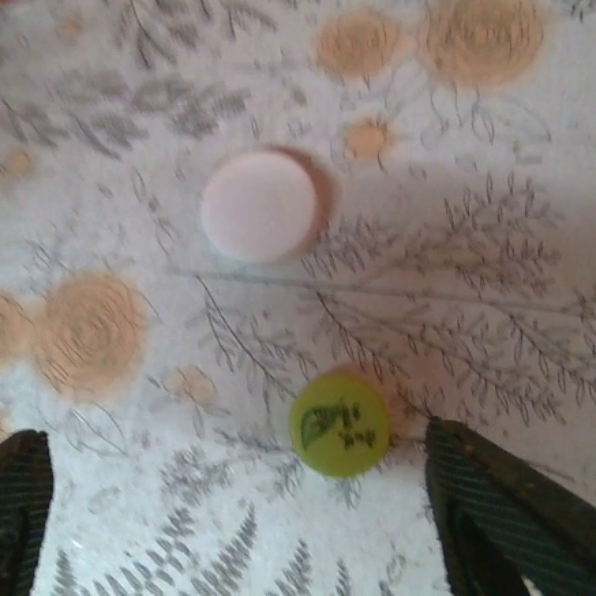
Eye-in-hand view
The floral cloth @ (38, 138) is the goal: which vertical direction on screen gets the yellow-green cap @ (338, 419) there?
up
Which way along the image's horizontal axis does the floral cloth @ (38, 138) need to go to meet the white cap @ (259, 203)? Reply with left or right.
right
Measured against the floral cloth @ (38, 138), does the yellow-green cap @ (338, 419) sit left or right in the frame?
right
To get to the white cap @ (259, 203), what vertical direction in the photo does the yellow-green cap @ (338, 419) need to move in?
up
